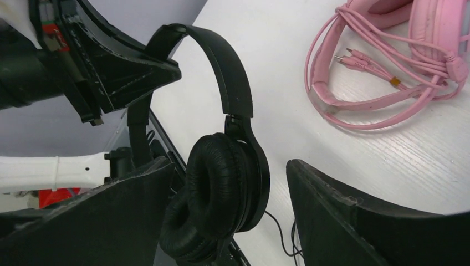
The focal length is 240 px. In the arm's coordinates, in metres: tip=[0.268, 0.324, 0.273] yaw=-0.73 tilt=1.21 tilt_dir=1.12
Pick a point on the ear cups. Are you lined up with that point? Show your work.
Ear cups: pixel (218, 191)
Spot straight below the gripper: (229, 161)
Error right in the picture ≈ -0.008 m
Error up in the picture ≈ -0.018 m
Picture right, in the arm's axes = (cos(yaw), sin(yaw)) = (cos(-0.73), sin(-0.73)) = (0.745, -0.667)
Picture up, in the arm's axes = (-sin(yaw), cos(yaw)) = (0.667, 0.745)
Move = error right * picture right + error up * picture up = -0.008 * (0.745, -0.667) + (-0.018) * (0.667, 0.745) = (-0.018, -0.008) m
Target = tip + move = (0.268, 0.324) + (-0.018, -0.008) = (0.250, 0.316) m
Length of the move = sqrt((-0.018)^2 + (-0.008)^2) = 0.01970 m
Lined up (within 0.02 m)? 0.01970 < 0.02, so yes
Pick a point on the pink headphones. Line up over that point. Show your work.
Pink headphones: pixel (432, 34)
Spot straight below the gripper: (229, 161)
Error right in the picture ≈ 0.129 m
Error up in the picture ≈ 0.137 m
Picture right, in the arm's axes = (cos(yaw), sin(yaw)) = (cos(-0.73), sin(-0.73)) = (0.745, -0.667)
Picture up, in the arm's axes = (-sin(yaw), cos(yaw)) = (0.667, 0.745)
Move = error right * picture right + error up * picture up = 0.129 * (0.745, -0.667) + 0.137 * (0.667, 0.745) = (0.187, 0.016) m
Target = tip + move = (0.268, 0.324) + (0.187, 0.016) = (0.455, 0.340) m
Length of the move = sqrt(0.187^2 + 0.016^2) = 0.188 m
Lined up already (within 0.02 m)? 0.188 >= 0.02, so no
